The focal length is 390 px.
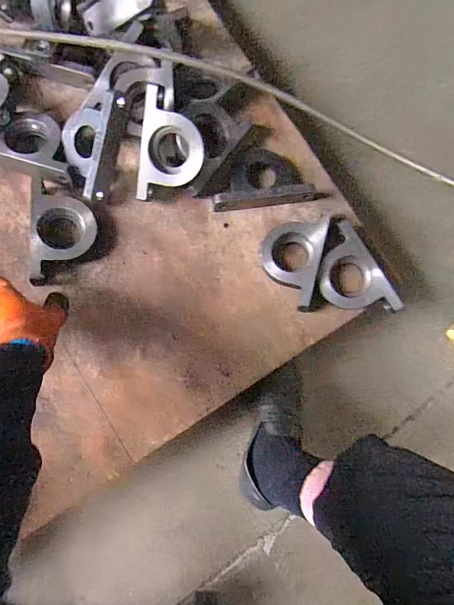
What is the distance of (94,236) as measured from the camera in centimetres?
57.4

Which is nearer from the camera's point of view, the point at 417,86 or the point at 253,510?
the point at 253,510

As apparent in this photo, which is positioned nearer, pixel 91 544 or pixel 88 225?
pixel 91 544

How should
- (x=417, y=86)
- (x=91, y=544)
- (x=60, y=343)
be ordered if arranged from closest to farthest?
(x=91, y=544)
(x=60, y=343)
(x=417, y=86)

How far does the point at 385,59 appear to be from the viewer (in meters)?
0.812

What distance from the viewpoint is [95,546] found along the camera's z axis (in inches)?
18.97

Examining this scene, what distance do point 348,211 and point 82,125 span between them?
0.419m

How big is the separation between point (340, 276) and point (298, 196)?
138 mm

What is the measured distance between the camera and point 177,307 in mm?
571

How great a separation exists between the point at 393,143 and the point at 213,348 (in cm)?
57.8

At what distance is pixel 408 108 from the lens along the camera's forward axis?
0.796 meters

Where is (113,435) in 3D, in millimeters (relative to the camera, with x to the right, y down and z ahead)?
(-155, 182, 533)

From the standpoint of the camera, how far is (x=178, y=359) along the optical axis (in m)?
0.559

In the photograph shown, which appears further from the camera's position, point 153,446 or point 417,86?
point 417,86

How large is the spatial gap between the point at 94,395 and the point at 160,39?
0.528 m

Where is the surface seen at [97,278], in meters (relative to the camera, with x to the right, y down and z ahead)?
(-0.190, -0.036, 0.570)

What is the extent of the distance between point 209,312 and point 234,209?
165mm

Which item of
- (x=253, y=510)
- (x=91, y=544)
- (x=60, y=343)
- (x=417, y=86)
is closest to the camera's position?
(x=91, y=544)

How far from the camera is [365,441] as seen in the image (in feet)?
1.429

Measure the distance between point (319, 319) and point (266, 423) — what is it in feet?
0.592

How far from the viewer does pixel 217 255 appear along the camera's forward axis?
1.940 ft

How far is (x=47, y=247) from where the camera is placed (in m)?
0.560

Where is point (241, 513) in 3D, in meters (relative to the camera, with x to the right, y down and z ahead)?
(0.024, 0.349, 0.641)
